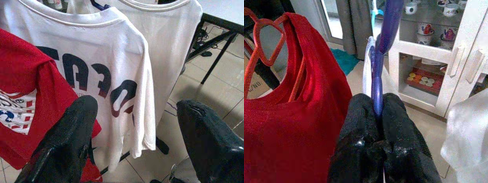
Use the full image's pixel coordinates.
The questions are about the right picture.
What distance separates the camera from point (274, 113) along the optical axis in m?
0.188

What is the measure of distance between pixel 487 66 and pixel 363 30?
30.00 inches

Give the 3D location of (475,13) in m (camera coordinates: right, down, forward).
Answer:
(0.342, -0.244, 0.495)

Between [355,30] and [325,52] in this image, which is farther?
[355,30]

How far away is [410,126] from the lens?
68 mm

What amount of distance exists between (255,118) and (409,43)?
66.1cm

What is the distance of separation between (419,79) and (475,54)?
42.8 cm

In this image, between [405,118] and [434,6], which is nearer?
[405,118]

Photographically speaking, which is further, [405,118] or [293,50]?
[293,50]

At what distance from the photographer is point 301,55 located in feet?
0.849

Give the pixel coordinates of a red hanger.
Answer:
(262, 43)

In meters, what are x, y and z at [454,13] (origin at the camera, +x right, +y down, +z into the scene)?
(0.324, -0.286, 0.578)

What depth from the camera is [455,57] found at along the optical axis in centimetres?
61.3

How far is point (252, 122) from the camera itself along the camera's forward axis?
6.34 inches

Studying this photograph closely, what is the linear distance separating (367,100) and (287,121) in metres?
0.153

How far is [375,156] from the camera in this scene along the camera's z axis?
0.196 feet

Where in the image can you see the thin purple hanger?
(377, 86)

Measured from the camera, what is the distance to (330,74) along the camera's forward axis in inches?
12.02

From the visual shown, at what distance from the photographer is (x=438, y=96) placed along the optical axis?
0.795m
